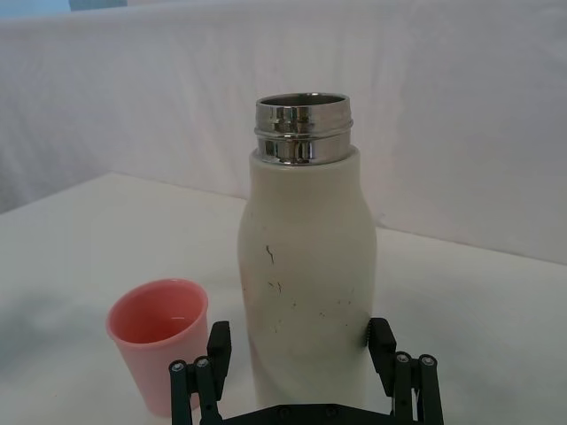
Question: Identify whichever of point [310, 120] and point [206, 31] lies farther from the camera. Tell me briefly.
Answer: Between point [310, 120] and point [206, 31], the object deeper in the scene is point [206, 31].

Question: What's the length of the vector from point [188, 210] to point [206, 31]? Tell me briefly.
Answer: Measured point to point, point [188, 210] and point [206, 31] are 11 inches apart.

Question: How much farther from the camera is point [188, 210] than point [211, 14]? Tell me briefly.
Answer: The difference in camera distance, point [188, 210] minus point [211, 14], is 4 inches.

